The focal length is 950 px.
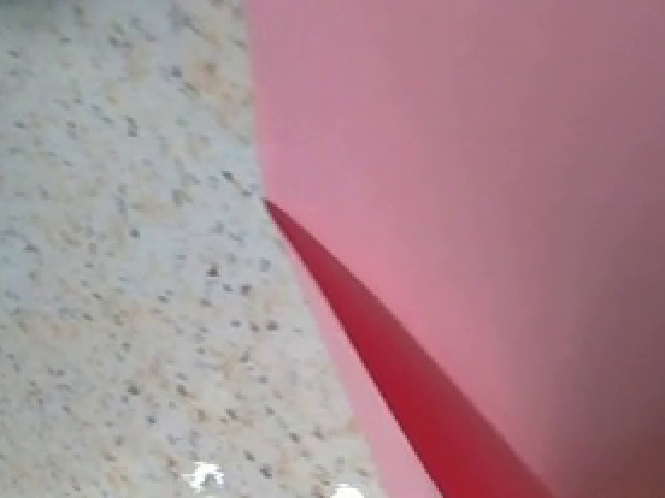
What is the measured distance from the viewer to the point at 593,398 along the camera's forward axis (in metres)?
0.109

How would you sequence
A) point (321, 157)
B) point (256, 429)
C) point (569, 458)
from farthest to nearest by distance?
point (256, 429)
point (321, 157)
point (569, 458)

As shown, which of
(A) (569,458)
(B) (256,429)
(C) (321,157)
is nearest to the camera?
(A) (569,458)

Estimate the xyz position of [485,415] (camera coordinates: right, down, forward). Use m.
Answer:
(0.020, 0.022, 0.124)

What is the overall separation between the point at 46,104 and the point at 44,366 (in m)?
0.071

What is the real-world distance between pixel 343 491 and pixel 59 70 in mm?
104

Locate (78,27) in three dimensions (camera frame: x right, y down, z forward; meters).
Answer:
(-0.049, -0.043, 0.187)

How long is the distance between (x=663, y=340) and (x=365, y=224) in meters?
0.049

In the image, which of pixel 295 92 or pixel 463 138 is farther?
pixel 295 92

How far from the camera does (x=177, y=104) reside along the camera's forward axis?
16.7 cm

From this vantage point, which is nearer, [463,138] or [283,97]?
[463,138]

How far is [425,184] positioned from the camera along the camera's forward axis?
0.124m

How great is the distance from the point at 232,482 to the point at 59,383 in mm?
71

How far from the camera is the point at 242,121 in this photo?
0.155 m

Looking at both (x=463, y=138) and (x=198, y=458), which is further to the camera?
(x=198, y=458)

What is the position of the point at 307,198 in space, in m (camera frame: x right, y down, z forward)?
(-0.004, -0.008, 0.145)

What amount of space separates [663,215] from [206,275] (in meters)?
0.096

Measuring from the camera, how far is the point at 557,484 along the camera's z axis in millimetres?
116

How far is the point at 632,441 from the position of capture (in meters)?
0.106

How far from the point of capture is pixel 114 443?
0.720 feet

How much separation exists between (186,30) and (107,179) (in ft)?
0.146

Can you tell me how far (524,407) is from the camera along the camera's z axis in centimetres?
11.8

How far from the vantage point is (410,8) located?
4.70 inches
